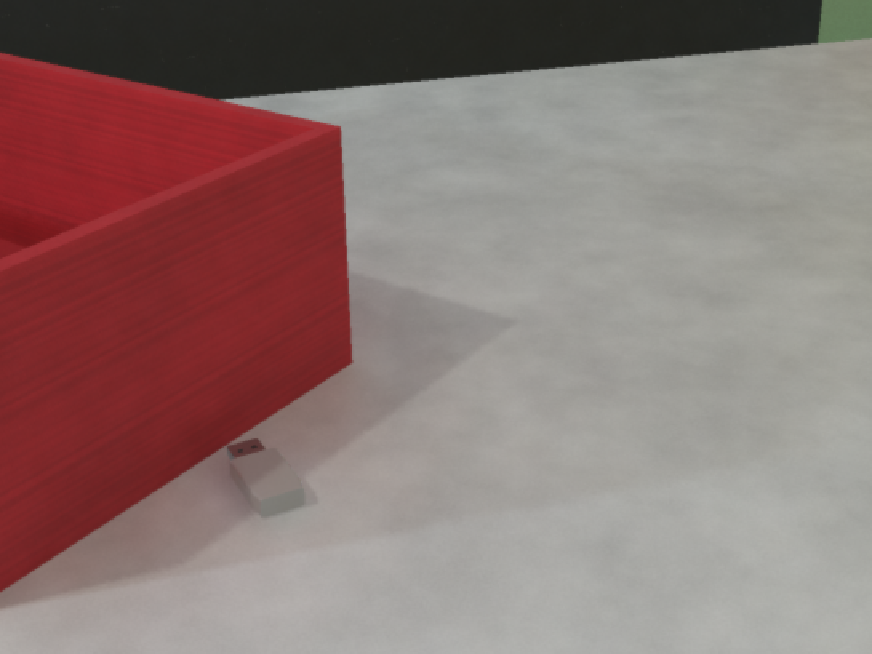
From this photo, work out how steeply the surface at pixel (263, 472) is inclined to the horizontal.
0°
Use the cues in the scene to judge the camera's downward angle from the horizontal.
27°
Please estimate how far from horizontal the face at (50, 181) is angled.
90°
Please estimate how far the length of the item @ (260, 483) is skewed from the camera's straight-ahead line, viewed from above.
27°
